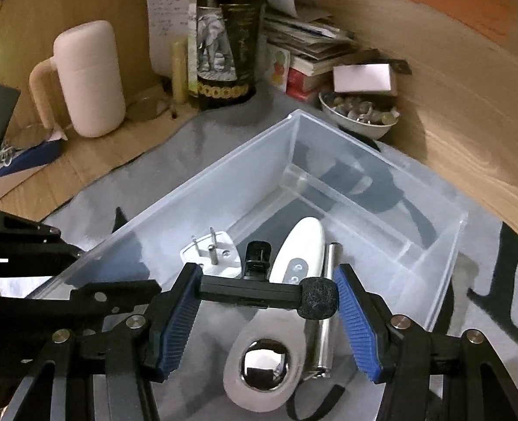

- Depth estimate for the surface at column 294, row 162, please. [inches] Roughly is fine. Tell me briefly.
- It's roughly 10 inches from the lens.
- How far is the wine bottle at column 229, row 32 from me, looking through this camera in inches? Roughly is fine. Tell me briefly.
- Around 9 inches.
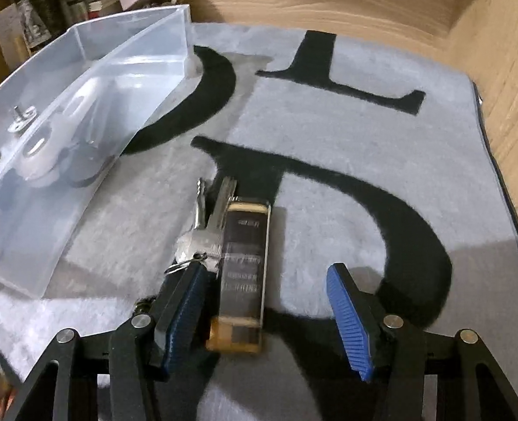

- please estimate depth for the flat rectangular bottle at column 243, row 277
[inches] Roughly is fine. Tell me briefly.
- It's about 5 inches away.
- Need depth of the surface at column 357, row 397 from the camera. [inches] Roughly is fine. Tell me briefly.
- I'd say 4 inches.
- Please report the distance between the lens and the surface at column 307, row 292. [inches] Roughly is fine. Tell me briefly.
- 5 inches, roughly.
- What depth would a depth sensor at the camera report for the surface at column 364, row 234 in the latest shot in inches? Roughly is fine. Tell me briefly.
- About 6 inches from the camera.
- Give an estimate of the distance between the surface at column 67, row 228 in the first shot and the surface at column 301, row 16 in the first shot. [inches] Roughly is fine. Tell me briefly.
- Roughly 14 inches.
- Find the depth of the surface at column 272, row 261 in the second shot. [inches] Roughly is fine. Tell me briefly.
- Approximately 5 inches.
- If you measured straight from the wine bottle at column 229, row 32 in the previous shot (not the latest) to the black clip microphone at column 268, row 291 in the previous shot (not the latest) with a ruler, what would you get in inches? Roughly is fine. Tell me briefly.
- Approximately 10 inches.
